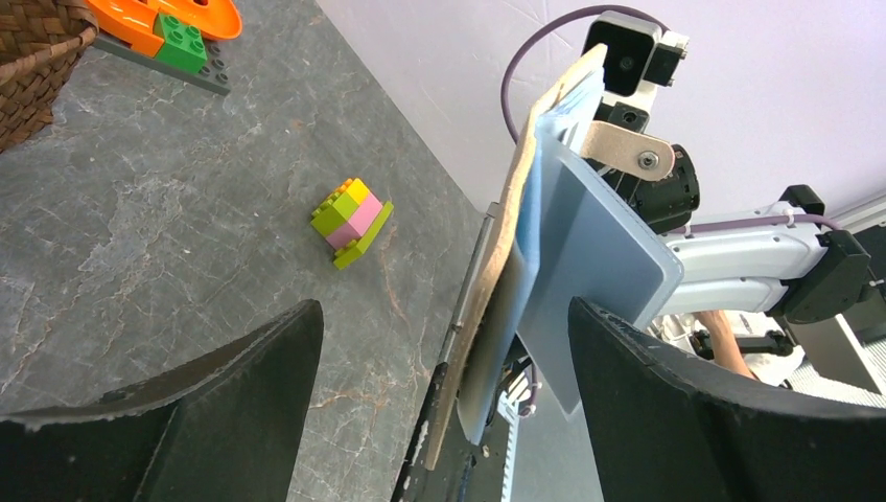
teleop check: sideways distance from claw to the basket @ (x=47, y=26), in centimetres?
left: 20.3 centimetres
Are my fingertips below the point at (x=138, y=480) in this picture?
no
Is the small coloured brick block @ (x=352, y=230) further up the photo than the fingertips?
yes
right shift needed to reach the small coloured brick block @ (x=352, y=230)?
no
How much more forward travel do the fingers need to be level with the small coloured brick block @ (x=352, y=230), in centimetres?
18.9 centimetres
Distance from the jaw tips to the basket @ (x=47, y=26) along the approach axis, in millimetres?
156 millimetres
